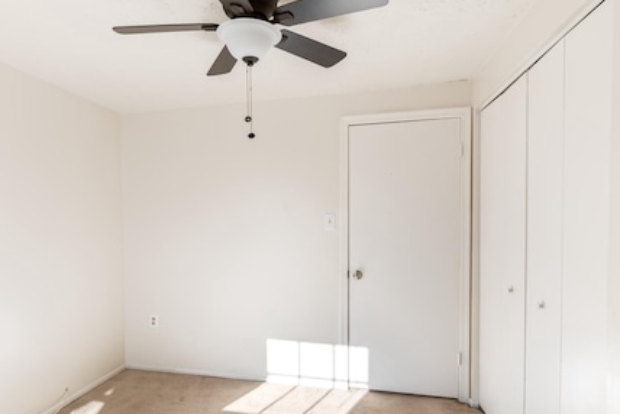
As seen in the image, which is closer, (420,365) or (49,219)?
(49,219)

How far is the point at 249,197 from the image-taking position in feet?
10.7

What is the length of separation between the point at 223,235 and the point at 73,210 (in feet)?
3.99

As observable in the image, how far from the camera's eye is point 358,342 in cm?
307

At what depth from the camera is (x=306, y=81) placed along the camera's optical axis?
9.59 ft

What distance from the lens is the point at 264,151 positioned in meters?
3.26

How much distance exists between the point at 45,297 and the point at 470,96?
11.2ft

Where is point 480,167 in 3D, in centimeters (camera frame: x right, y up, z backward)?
(118, 26, -299)

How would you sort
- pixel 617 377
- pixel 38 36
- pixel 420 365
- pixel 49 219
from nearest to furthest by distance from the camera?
pixel 617 377
pixel 38 36
pixel 49 219
pixel 420 365

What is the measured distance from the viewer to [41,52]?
2.15 metres

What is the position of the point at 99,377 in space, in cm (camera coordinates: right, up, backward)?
(-182, -147, -295)

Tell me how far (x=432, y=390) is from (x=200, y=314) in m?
1.99

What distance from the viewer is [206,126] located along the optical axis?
333cm

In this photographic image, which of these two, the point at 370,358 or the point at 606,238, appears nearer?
the point at 606,238

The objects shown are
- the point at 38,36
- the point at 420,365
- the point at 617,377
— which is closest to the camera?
the point at 617,377

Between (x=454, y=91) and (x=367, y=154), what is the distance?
0.76 metres

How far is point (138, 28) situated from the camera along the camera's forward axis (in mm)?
1551

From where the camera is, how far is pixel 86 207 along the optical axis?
2.91 m

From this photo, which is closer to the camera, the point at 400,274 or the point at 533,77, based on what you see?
the point at 533,77

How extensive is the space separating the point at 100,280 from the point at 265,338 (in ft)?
4.96

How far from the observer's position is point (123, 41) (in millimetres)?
2112

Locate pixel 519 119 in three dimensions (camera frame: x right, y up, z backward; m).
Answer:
(1.09, 0.45, -2.28)

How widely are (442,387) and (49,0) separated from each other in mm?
3453
